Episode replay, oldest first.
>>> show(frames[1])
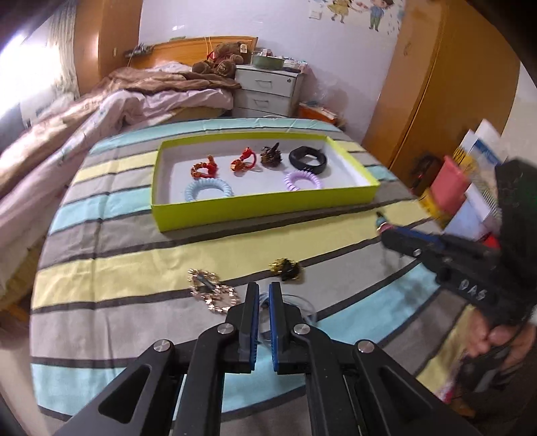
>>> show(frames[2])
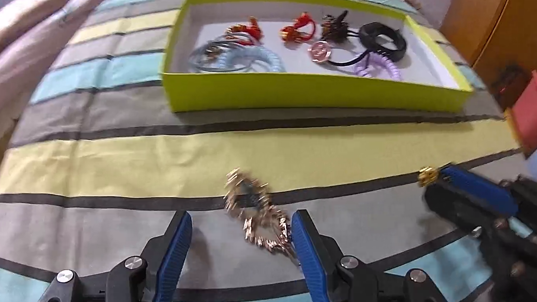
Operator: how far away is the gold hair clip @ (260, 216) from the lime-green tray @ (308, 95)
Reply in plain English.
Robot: Just about 8.7 centimetres.
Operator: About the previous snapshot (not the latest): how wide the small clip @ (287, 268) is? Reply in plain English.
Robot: Approximately 2.7 centimetres.
